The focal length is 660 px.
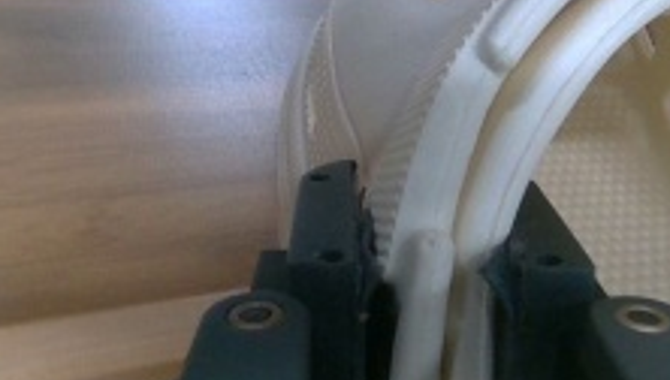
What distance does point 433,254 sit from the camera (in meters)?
0.083

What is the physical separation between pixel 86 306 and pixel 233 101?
10.3 centimetres

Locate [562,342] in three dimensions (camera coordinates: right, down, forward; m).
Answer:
(0.027, 0.018, 0.076)

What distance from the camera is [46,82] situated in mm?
250

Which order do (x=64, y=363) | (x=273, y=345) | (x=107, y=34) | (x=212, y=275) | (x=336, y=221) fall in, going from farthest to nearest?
(x=107, y=34)
(x=212, y=275)
(x=64, y=363)
(x=336, y=221)
(x=273, y=345)

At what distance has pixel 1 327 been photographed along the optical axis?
0.580 feet

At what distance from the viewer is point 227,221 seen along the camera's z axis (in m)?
0.214

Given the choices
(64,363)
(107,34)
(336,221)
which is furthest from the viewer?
(107,34)

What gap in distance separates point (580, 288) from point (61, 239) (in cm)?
16.7

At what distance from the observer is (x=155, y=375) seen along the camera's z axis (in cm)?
17.4

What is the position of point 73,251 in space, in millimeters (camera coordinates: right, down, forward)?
(-77, 19, 198)

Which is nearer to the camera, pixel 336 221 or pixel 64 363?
pixel 336 221

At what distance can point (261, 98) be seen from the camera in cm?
26.1

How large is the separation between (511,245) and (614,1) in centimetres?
3.5

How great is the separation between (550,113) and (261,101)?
0.185 meters

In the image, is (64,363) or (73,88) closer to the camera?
(64,363)

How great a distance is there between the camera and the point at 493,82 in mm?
85

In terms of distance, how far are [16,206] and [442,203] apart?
0.544 ft

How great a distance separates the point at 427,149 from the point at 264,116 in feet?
0.572

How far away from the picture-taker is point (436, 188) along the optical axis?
0.278 feet

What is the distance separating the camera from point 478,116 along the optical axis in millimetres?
85

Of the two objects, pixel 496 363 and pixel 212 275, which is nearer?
pixel 496 363

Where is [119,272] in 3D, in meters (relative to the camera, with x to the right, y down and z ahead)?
(-0.063, 0.025, 0.195)
